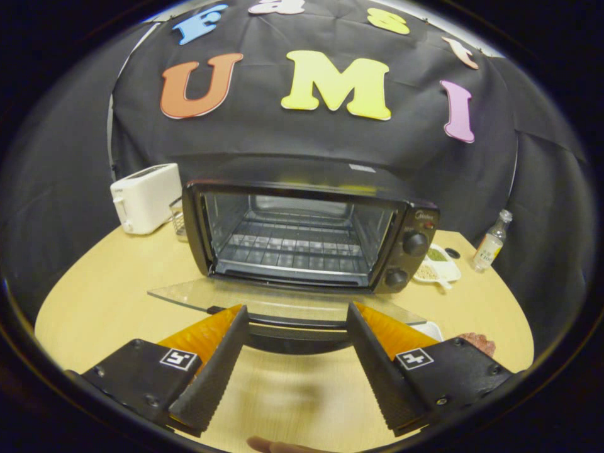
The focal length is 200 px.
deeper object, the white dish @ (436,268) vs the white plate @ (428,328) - The white dish.
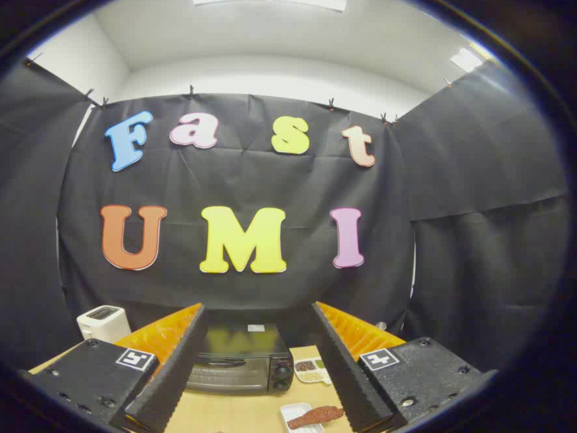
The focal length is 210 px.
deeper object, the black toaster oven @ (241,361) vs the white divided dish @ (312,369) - The white divided dish.
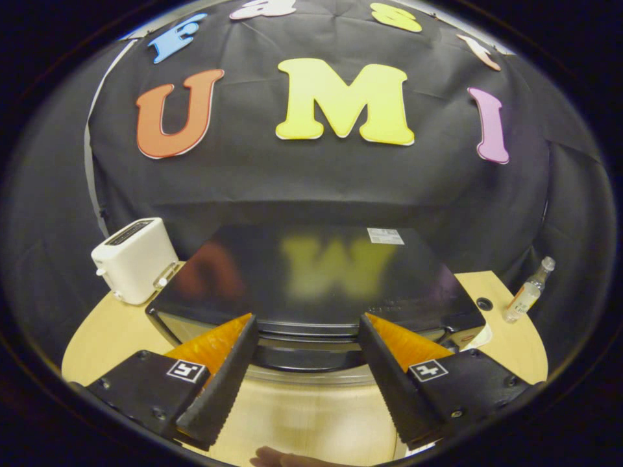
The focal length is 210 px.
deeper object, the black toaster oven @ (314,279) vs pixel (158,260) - Pixel (158,260).
